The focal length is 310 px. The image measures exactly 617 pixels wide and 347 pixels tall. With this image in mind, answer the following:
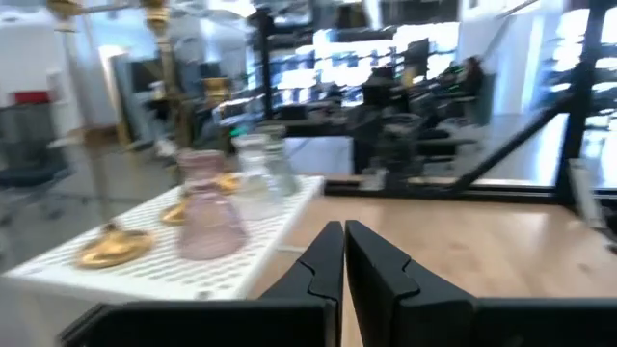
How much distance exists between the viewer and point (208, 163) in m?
0.281

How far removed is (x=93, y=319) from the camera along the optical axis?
1.264 feet

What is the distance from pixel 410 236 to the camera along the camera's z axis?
1.918ft

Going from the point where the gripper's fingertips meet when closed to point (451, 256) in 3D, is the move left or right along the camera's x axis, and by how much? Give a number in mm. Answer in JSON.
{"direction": "right", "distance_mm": 221}

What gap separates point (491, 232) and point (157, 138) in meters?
4.859

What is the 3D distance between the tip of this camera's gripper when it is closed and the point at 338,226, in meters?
0.011

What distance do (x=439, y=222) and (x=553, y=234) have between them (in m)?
0.196

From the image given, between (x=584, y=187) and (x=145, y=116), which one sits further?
(x=145, y=116)

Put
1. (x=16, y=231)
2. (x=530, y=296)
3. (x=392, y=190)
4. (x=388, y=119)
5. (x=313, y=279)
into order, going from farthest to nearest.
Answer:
(x=16, y=231)
(x=392, y=190)
(x=388, y=119)
(x=530, y=296)
(x=313, y=279)

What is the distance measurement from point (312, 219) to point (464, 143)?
0.713m

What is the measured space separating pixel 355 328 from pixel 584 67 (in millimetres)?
664

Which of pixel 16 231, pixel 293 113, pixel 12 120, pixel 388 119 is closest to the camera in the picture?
pixel 388 119

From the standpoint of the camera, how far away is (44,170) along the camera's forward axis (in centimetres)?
293.2

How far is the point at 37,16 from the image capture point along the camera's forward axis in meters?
3.649

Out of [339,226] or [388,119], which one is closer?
[339,226]

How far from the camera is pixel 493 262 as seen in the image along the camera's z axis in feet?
1.610

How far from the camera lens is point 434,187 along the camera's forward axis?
0.769m

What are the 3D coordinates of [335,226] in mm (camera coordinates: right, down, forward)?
(8, 16, 100)

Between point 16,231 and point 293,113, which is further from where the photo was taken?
point 16,231

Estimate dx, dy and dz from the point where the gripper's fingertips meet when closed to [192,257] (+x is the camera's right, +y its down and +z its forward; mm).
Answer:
(-117, 54, 170)

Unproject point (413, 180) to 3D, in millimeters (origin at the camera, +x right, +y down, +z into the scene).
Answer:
(263, 11, 804)

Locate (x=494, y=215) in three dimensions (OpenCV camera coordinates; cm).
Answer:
(38.3, 8.2, 64.8)

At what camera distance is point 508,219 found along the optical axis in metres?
0.631

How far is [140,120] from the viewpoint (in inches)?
177.70

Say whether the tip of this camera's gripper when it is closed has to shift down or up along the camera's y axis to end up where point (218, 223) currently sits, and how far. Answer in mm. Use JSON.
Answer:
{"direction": "down", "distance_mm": 24}

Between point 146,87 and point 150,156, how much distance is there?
3.336 ft

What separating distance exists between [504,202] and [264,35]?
93.6cm
